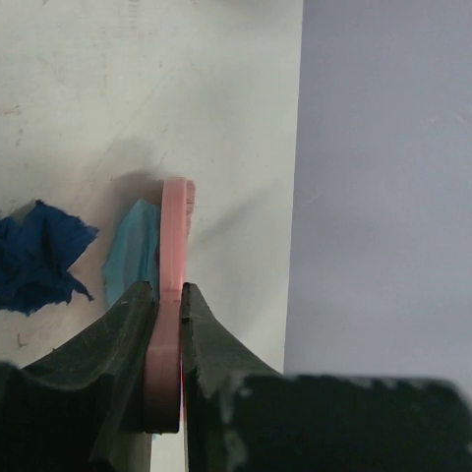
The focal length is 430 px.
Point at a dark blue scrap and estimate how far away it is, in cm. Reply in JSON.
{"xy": [17, 279], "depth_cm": 16.0}
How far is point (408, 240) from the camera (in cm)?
43.5
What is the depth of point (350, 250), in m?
0.473
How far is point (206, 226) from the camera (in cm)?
29.7
